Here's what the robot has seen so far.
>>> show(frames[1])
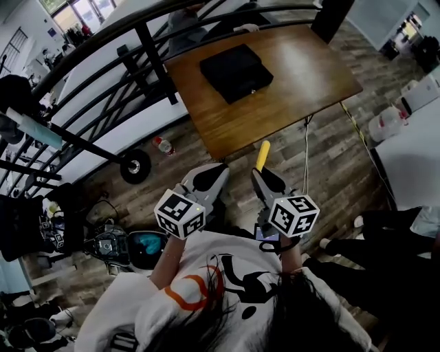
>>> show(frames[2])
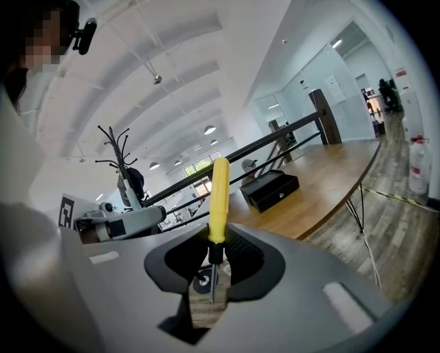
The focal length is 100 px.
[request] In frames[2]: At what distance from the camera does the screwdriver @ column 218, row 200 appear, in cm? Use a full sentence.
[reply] Judging by eye, the screwdriver @ column 218, row 200 is 11 cm from the camera.
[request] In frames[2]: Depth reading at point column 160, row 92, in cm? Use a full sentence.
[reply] The picture puts point column 160, row 92 at a depth of 244 cm.
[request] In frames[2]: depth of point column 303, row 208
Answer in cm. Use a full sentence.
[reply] From where the picture was taken, point column 303, row 208 is about 32 cm away.
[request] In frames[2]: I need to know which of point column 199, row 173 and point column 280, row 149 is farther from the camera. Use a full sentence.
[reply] Between point column 199, row 173 and point column 280, row 149, the more distant from the lens is point column 280, row 149.
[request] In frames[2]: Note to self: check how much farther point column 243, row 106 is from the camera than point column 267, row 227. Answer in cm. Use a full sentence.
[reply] Taking point column 267, row 227 as the reference, point column 243, row 106 is farther away by 258 cm.
